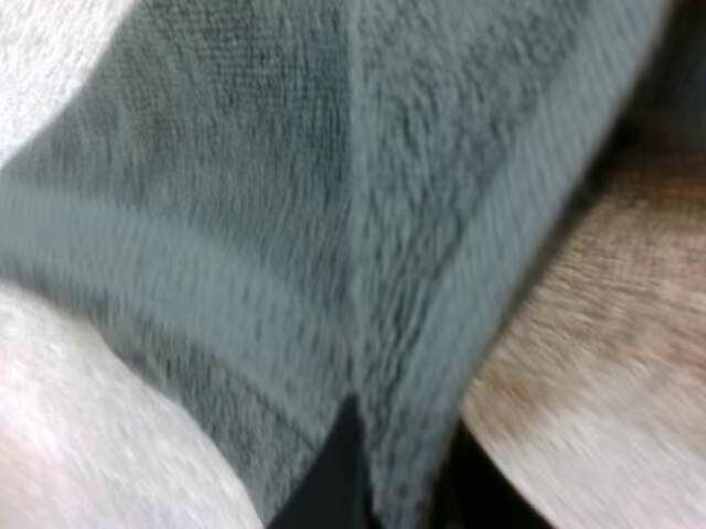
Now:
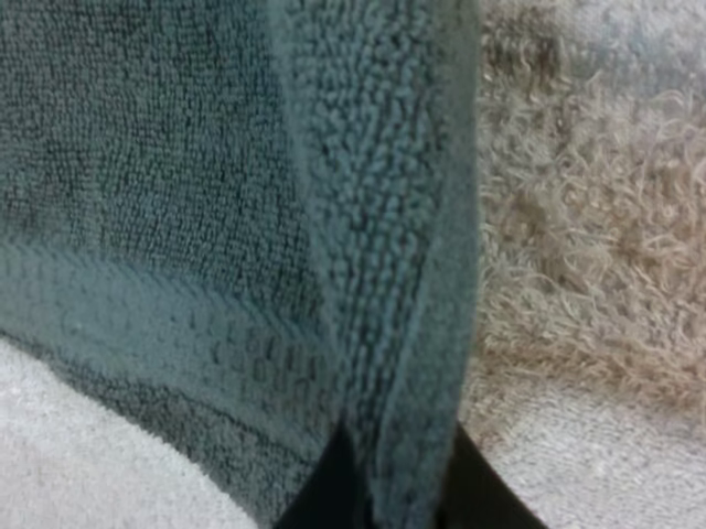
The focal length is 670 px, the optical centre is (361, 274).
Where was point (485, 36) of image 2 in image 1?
out of view
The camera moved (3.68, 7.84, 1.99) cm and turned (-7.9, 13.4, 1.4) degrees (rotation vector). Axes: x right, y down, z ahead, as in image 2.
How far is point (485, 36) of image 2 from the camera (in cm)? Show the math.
In image 1: out of view, so can't triangulate
Estimated depth ≈ 13.3 cm
